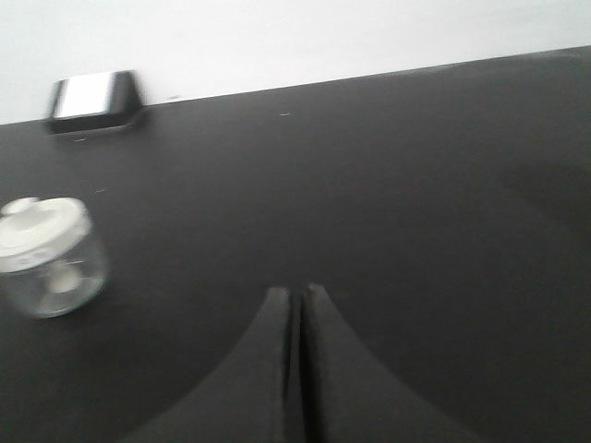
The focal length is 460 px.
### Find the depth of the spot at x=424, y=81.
around 72.3 cm

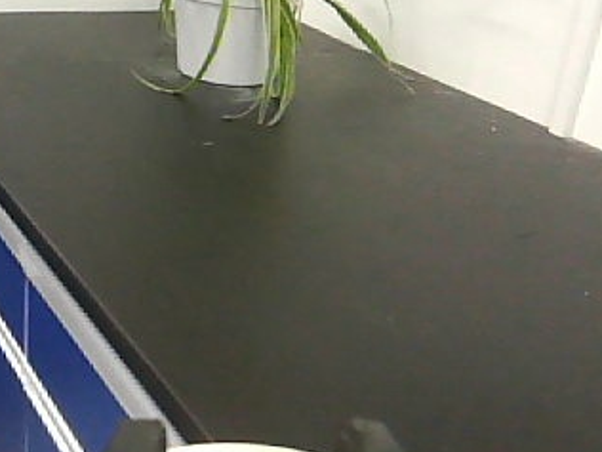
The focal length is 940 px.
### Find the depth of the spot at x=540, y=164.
around 113.4 cm

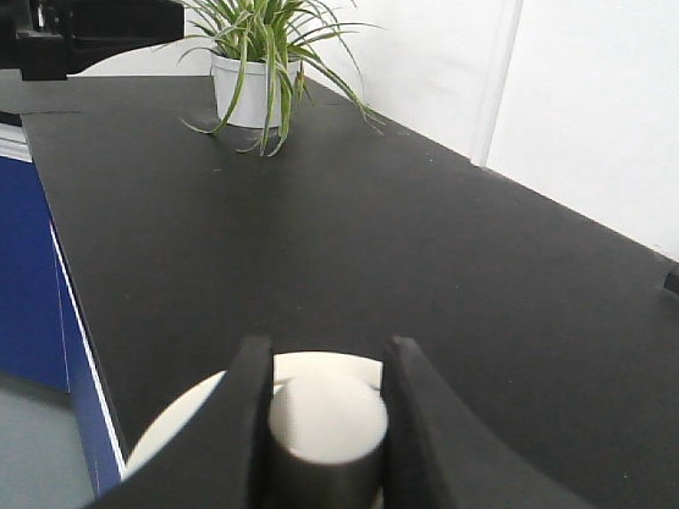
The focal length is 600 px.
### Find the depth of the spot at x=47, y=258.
around 127.1 cm

